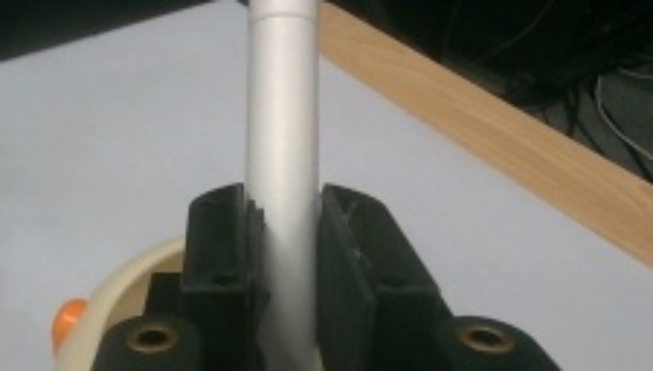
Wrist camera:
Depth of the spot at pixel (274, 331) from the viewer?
9.2 centimetres
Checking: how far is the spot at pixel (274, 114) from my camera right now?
10.3 centimetres
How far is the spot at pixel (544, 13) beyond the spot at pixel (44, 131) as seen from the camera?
105.6 centimetres
